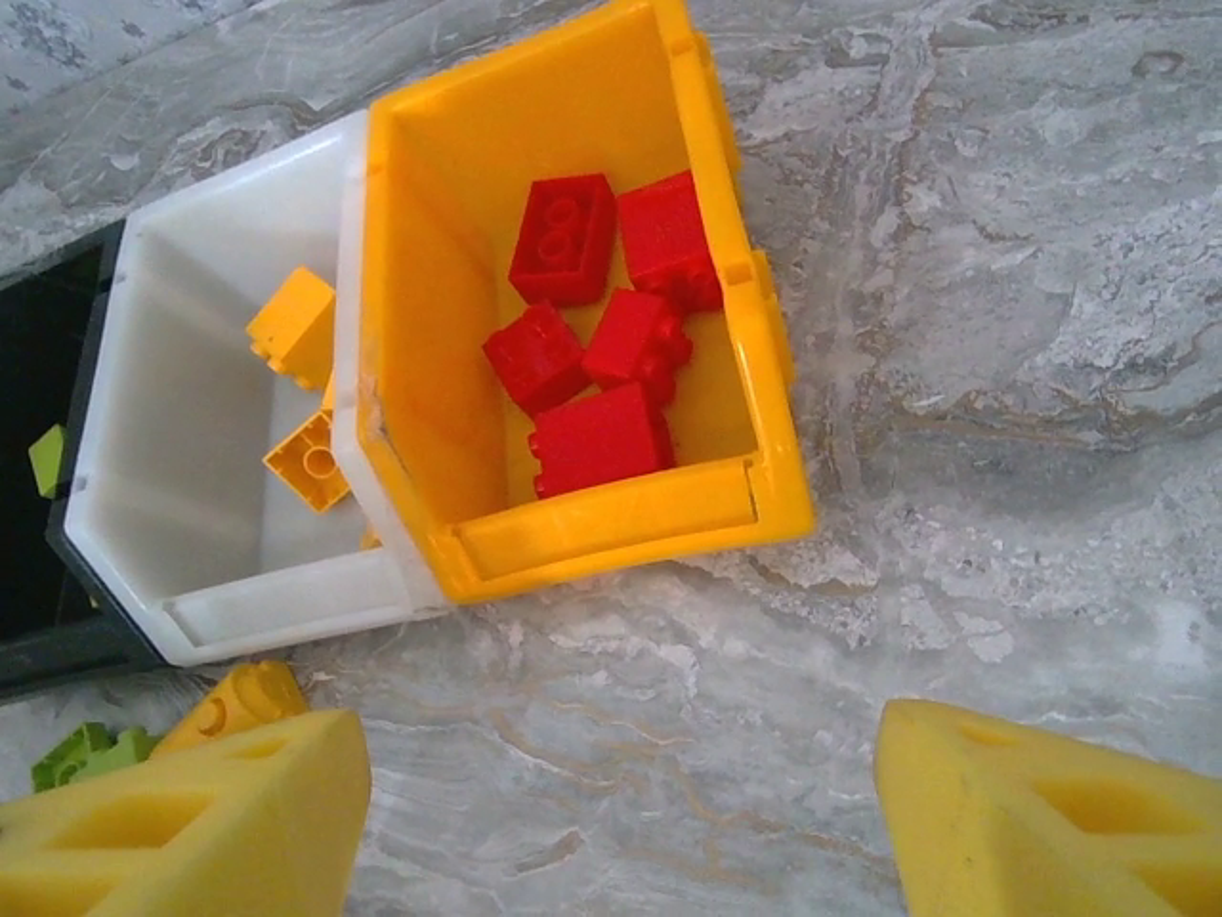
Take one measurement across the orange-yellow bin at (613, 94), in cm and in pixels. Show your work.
Actual size ≈ 12.4 cm
Edges: (361, 337), (761, 257)
Size in pixels = √((761 − 361)² + (337 − 257)²) = 408 px
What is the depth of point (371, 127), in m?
0.269
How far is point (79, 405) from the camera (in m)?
0.275
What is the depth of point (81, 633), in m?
0.283
